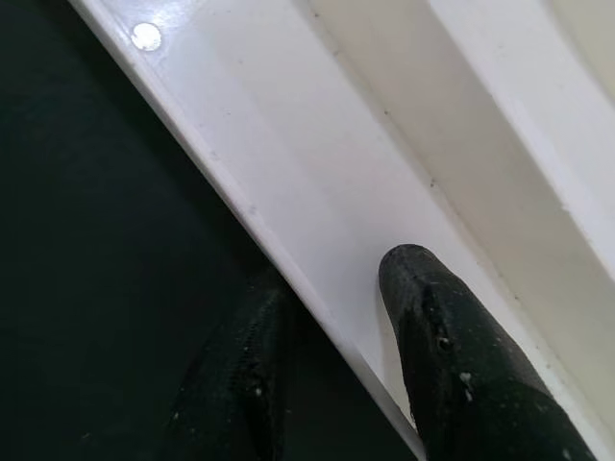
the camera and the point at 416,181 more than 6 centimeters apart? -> Yes.
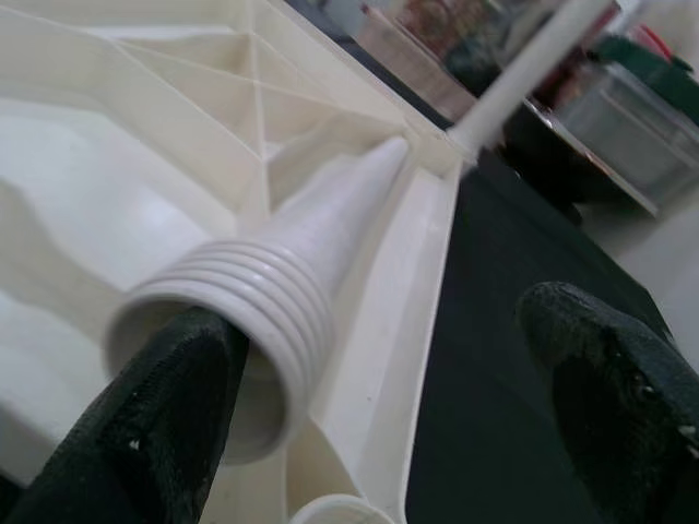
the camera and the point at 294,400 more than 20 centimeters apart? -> No.
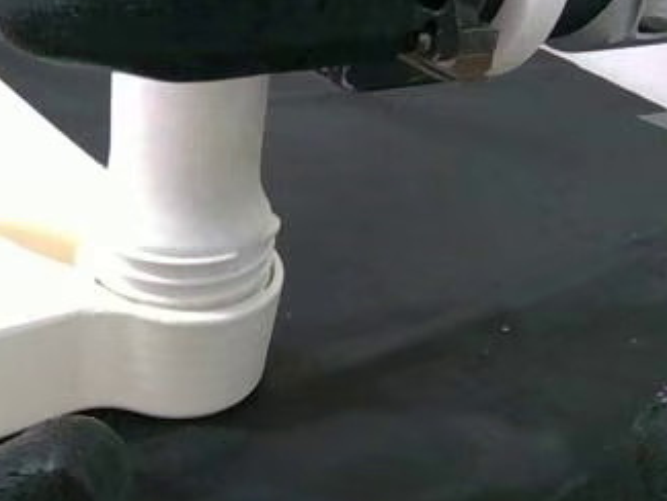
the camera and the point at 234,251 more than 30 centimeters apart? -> No.
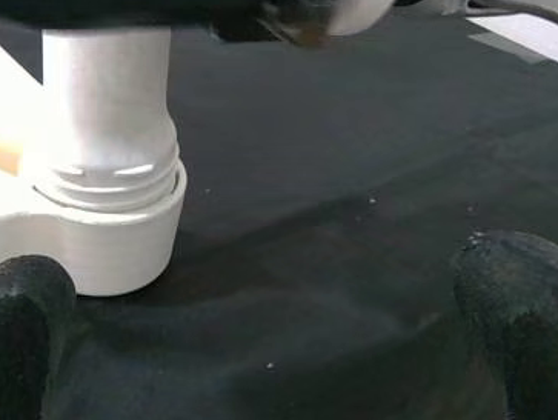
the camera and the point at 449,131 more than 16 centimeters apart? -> Yes.
